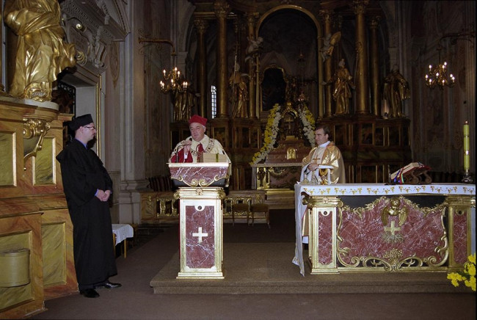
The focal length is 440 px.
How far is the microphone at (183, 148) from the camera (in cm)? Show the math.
Edge pixels: (189, 137), (189, 162)
Actual size parallel to the image plane ≈ 32.5 cm
Size in the image = 162 - 137 = 25 px
Distance from the camera = focal length × actual size / size in the image = 440 × 32.5 / 25 = 572.0 cm
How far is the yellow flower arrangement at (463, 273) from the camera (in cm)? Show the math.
Edge pixels: (474, 253), (474, 291)
Actual size parallel to the image plane ≈ 30.5 cm
Size in the image = 291 - 253 = 38 px
Distance from the camera = focal length × actual size / size in the image = 440 × 30.5 / 38 = 353.2 cm
